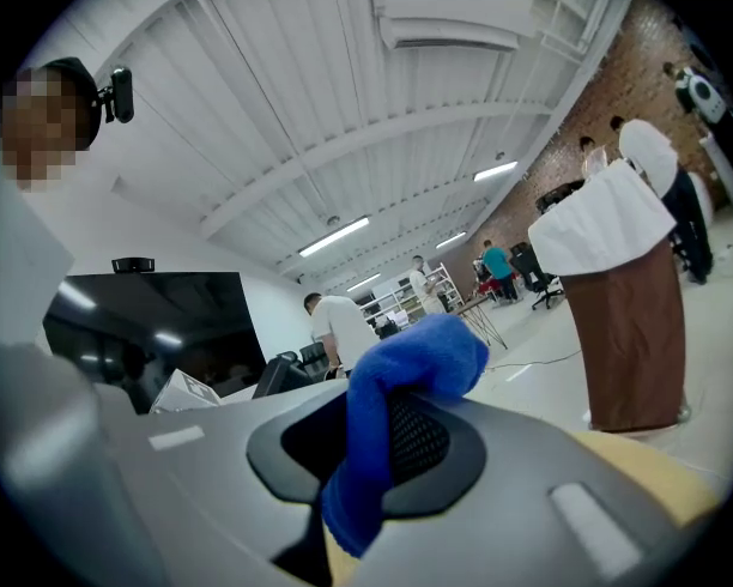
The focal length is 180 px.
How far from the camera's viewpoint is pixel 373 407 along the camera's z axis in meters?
0.077

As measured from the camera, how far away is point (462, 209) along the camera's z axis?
4.513m

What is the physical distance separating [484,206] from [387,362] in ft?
20.071

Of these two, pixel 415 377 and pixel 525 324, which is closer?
pixel 415 377

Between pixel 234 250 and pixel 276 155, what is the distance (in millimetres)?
1558

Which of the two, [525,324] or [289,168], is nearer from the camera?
[289,168]

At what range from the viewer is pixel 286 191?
2.013m

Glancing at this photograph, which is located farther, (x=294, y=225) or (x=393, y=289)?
(x=393, y=289)

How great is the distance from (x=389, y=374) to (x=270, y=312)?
2.878 meters

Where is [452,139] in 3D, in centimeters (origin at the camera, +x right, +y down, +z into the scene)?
(131.5, -240.0, 213.3)

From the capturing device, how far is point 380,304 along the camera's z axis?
4.603m

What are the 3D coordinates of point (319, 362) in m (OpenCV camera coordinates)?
(-0.496, 0.718, 1.792)

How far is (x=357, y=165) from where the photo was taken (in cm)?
211.9

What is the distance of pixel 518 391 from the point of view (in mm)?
1124

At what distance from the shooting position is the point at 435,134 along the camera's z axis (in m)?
1.985

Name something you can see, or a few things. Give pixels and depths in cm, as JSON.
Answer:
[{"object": "cloth", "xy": [399, 376], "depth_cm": 8.0}]

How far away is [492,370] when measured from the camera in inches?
64.70

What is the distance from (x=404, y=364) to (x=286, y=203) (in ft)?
8.784
